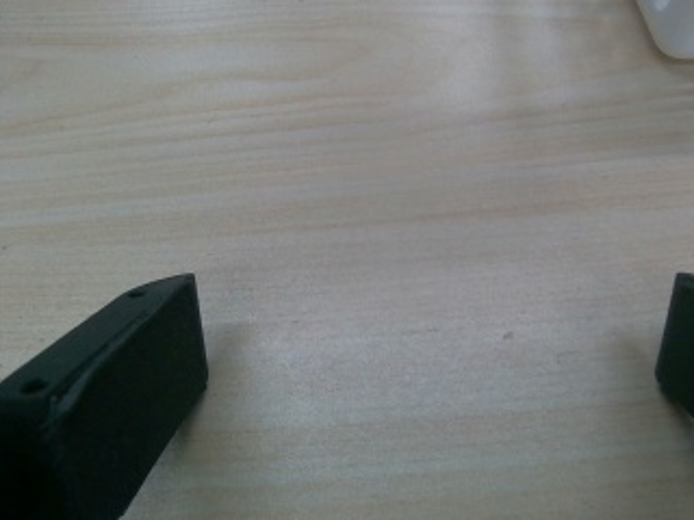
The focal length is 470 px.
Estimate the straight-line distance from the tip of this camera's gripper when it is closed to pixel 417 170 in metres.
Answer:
0.032

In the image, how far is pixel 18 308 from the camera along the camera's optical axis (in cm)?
11.4

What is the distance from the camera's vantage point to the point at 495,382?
0.313 feet

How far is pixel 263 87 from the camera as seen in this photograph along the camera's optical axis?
0.139 metres

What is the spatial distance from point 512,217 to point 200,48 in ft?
0.352

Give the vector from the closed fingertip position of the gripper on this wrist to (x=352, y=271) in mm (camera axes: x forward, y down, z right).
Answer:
(-2, -5, -17)

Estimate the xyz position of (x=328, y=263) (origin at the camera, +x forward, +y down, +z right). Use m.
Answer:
(0.112, 0.001, -0.004)

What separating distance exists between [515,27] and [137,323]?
5.42 inches

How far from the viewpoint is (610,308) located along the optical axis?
0.329 ft

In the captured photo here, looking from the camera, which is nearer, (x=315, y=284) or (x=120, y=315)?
(x=120, y=315)

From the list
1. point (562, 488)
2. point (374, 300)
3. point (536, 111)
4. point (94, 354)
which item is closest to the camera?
point (94, 354)

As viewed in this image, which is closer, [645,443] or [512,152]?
[645,443]

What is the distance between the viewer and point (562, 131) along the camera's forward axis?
123mm

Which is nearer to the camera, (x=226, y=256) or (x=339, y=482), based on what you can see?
(x=339, y=482)

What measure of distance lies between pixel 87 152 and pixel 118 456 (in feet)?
0.314

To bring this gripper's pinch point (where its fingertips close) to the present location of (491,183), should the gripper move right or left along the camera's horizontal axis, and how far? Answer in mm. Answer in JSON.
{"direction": "right", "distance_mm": 18}

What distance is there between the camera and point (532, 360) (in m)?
0.097

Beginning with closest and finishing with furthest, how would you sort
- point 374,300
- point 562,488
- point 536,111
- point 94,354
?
point 94,354, point 562,488, point 374,300, point 536,111

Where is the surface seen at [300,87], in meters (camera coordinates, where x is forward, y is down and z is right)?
(0.138, -0.050, -0.013)

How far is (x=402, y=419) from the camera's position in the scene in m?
0.094

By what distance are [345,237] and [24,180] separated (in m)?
0.087

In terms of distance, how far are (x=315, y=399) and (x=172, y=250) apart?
5.1cm

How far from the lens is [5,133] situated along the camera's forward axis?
0.454 ft

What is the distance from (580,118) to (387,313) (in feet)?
0.256

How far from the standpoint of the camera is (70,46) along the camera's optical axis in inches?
6.02

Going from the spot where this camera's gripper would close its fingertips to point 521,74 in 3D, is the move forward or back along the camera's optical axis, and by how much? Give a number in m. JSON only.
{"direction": "forward", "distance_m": 0.022}

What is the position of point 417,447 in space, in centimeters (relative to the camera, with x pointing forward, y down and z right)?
(9.1, 3.7, 1.4)
